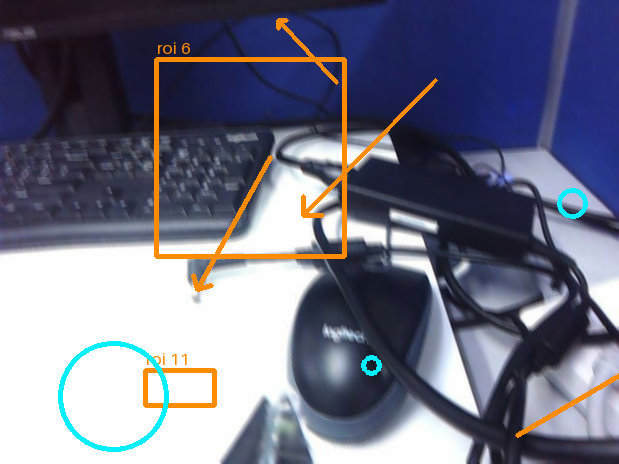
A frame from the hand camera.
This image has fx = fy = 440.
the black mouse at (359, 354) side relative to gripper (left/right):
right
